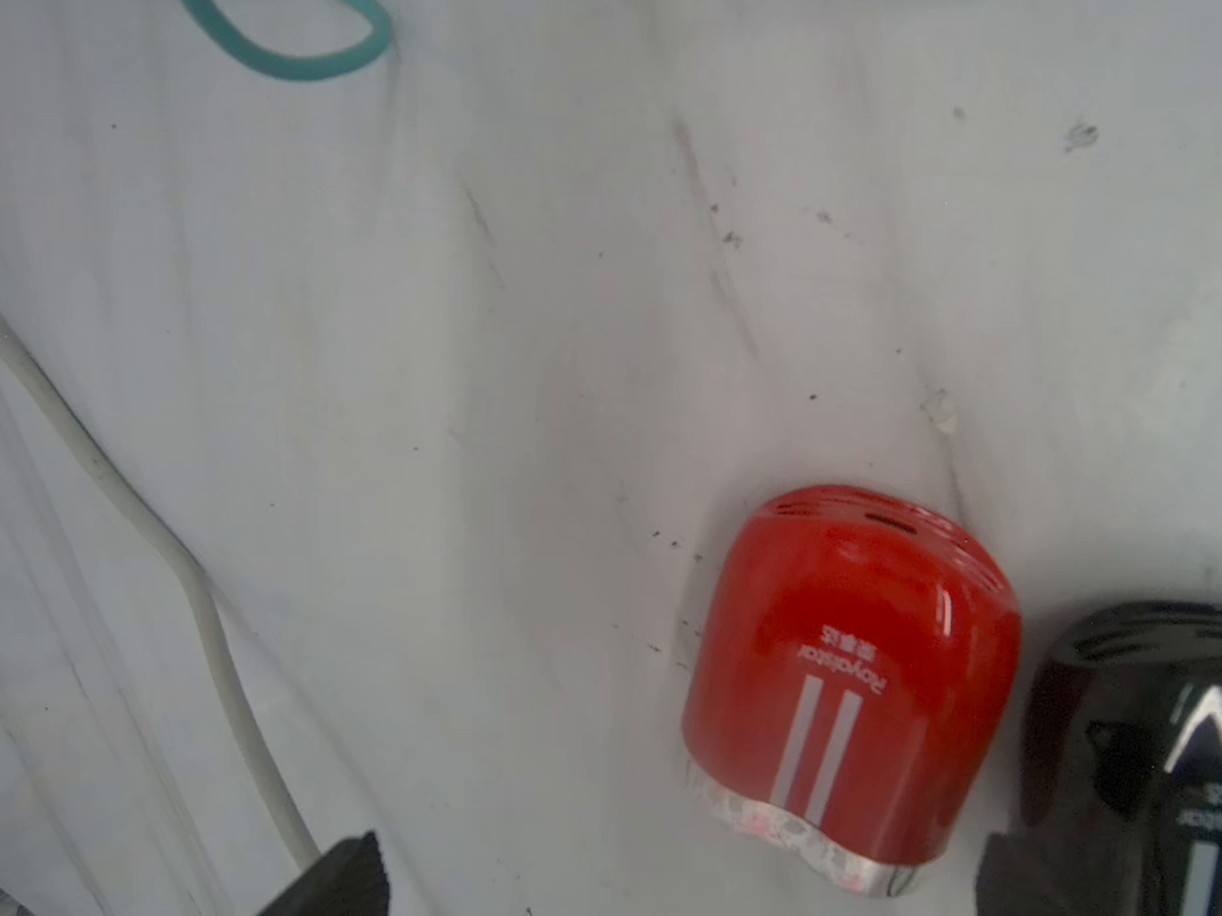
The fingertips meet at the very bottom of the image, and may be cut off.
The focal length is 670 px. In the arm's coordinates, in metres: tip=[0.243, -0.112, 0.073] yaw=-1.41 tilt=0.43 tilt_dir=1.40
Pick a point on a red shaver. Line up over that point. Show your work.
Red shaver: pixel (855, 671)
Where the gripper would land: (756, 732)
Offset right in the picture: about 0.017 m
Offset up in the picture: about 0.016 m
Picture right, in the arm's axes = (cos(yaw), sin(yaw)) = (cos(-1.41), sin(-1.41)) = (0.160, -0.987)
Picture up, in the arm's axes = (-sin(yaw), cos(yaw)) = (0.987, 0.160)
Move = offset right * picture right + offset up * picture up = 0.017 * (0.160, -0.987) + 0.016 * (0.987, 0.160) = (0.019, -0.014) m
Goal = tip + move = (0.243, -0.112) + (0.019, -0.014) = (0.262, -0.126) m
Length of the move = sqrt(0.019^2 + (-0.014)^2) = 0.024 m
Lined up before the move (within 0.02 m)? 0.024 >= 0.02, so no
